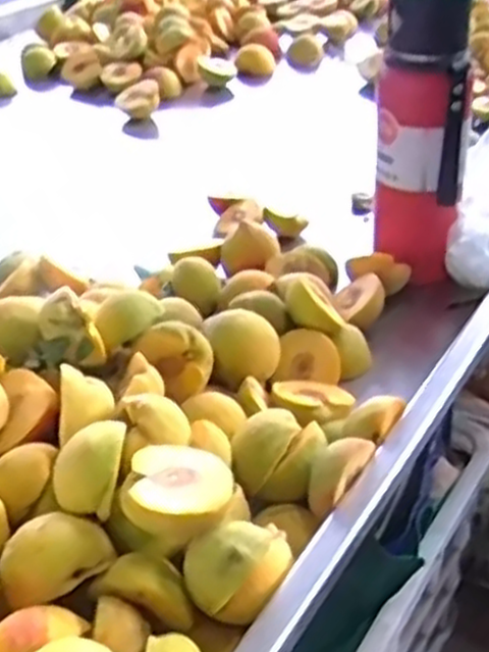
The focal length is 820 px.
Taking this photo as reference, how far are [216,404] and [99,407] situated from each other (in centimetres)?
8.9

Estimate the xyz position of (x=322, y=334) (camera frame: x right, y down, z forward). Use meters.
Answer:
(0.064, 0.007, 0.661)

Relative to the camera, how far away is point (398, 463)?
547 millimetres

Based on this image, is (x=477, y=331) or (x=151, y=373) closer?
(x=151, y=373)

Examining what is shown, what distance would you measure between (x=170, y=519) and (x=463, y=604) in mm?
611

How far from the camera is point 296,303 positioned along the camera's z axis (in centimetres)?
66.8

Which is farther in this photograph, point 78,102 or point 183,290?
point 78,102

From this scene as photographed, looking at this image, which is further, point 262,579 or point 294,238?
point 294,238

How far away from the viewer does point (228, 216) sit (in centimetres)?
90.5

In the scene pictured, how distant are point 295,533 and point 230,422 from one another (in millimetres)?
100

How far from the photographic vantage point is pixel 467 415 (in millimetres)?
833

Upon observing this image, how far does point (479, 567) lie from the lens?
0.973m

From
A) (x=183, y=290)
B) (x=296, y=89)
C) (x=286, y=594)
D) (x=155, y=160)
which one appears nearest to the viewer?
(x=286, y=594)

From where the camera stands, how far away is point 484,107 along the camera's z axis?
1.164 m

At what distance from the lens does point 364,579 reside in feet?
2.033

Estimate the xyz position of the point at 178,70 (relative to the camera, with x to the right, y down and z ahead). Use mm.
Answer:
(-102, -401, 1323)

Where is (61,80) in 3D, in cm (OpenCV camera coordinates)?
(-28.9, -38.9, 134.8)

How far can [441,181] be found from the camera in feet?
2.419

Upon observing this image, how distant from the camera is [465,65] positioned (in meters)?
0.678

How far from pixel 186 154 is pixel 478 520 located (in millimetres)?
655

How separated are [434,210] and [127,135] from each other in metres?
0.609

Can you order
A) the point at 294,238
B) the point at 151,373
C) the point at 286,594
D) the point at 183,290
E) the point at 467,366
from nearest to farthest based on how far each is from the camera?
the point at 286,594 < the point at 151,373 < the point at 467,366 < the point at 183,290 < the point at 294,238

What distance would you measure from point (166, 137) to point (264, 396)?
0.714m
